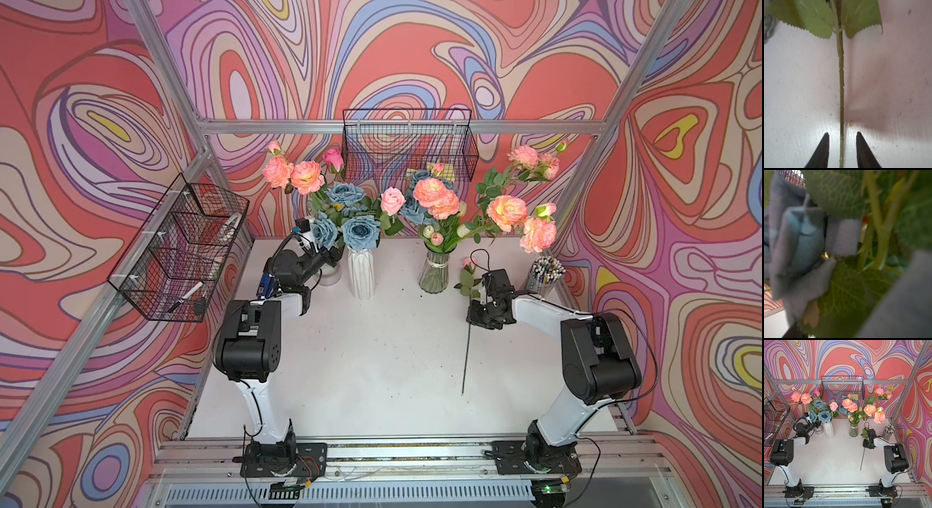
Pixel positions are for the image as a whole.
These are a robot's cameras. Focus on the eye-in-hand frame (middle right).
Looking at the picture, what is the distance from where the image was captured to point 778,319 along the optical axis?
29.5 centimetres

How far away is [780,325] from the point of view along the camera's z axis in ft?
0.93

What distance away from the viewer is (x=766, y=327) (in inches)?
10.10

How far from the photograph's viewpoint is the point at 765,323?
0.27 meters

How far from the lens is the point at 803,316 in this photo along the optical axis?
50 millimetres

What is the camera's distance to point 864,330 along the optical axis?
0.149 feet

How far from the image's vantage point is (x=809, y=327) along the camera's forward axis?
47 millimetres

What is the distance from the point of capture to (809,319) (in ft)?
0.16

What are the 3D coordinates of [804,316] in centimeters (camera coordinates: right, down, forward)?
(-2.4, 3.3, 5.0)

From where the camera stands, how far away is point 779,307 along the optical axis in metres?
0.34
